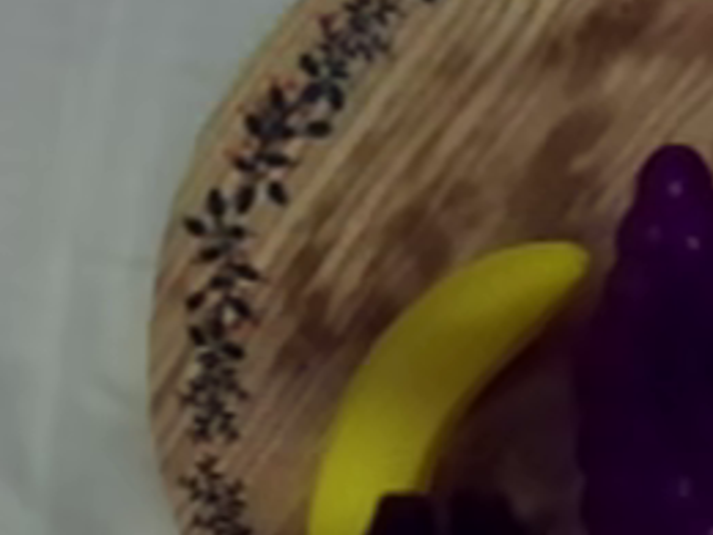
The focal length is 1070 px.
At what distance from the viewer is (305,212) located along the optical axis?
12.92 inches

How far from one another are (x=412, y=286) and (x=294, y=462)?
6.9cm

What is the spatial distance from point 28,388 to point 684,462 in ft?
0.79

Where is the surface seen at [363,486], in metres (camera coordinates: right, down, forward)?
(0.002, 0.062, 0.297)

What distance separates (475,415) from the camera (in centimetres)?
32.3

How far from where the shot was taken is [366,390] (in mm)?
295

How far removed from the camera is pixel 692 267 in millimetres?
255

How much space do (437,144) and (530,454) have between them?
98 millimetres

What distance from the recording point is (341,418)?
11.74 inches

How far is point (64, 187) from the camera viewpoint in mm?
367

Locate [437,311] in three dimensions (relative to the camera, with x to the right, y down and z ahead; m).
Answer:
(0.022, 0.012, 0.291)

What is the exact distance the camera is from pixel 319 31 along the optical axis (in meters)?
0.32

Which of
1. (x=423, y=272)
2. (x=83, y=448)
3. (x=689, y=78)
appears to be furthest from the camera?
(x=83, y=448)

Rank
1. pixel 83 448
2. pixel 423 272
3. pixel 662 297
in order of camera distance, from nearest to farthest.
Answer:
pixel 662 297 < pixel 423 272 < pixel 83 448

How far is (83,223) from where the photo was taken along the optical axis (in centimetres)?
36.5

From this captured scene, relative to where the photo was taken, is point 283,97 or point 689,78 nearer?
point 689,78

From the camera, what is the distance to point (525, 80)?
306 mm

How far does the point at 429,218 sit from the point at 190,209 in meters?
0.08

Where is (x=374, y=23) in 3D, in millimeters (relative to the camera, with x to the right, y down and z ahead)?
(5, -73, 314)

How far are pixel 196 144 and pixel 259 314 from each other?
5.8 cm

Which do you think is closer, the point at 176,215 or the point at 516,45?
the point at 516,45

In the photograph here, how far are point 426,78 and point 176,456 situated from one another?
149 mm

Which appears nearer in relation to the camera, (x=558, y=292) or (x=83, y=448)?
(x=558, y=292)
